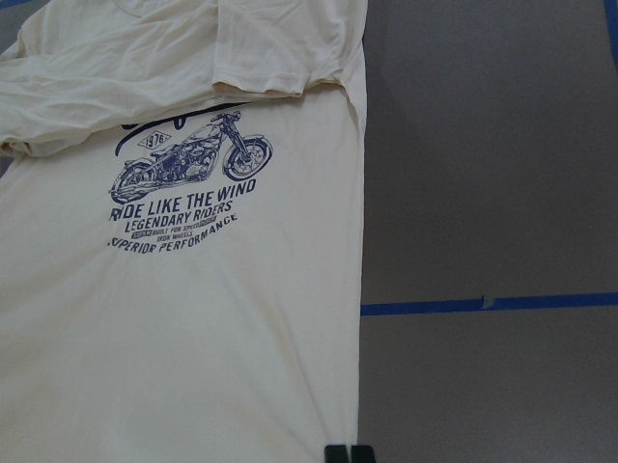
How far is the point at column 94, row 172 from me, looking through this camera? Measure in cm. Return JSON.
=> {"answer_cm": 44.6}
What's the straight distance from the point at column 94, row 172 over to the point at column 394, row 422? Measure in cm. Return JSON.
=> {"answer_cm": 37.1}
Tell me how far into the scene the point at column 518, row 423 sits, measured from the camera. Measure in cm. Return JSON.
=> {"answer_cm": 36.3}
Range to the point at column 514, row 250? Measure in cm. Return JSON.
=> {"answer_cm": 38.0}
